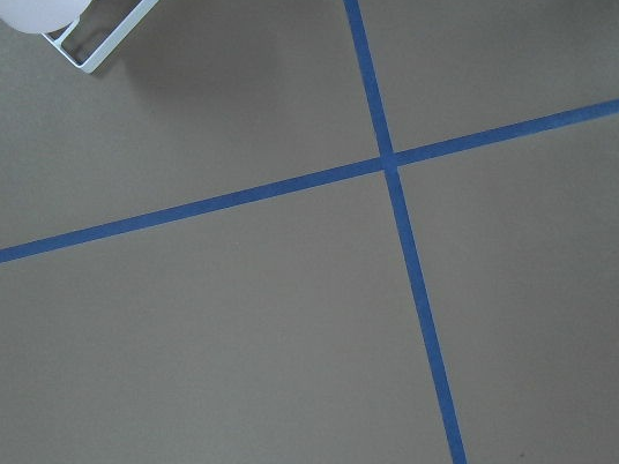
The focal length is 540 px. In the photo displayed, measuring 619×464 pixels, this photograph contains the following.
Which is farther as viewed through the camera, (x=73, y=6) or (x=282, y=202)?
(x=282, y=202)

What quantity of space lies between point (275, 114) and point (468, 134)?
141 mm

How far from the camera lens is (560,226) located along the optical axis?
38.1 centimetres

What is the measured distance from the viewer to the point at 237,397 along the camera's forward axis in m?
0.400

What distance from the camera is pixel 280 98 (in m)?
0.400

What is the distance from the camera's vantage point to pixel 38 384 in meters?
0.413

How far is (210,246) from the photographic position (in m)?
0.403

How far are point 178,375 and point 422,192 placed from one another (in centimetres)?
22.7

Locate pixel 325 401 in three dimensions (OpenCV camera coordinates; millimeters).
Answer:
(12, 125, 394)

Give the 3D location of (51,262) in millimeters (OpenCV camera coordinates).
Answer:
(-198, 24, 414)

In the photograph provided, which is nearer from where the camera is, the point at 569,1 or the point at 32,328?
the point at 569,1

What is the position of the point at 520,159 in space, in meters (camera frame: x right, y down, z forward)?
(0.151, -0.052, 0.385)

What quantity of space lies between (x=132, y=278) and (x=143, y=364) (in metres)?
0.065

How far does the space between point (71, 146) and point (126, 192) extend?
0.185ft

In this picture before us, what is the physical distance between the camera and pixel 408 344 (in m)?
0.389

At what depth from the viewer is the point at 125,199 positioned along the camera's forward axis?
16.13 inches

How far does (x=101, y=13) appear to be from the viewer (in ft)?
1.341

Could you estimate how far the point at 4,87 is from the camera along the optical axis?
1.376 feet

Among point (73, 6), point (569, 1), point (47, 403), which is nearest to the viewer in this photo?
point (73, 6)

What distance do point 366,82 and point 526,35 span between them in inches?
4.63

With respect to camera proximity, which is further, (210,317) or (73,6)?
(210,317)

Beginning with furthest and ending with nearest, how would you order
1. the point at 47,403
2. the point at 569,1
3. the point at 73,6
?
the point at 47,403, the point at 569,1, the point at 73,6

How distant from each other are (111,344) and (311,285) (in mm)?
159
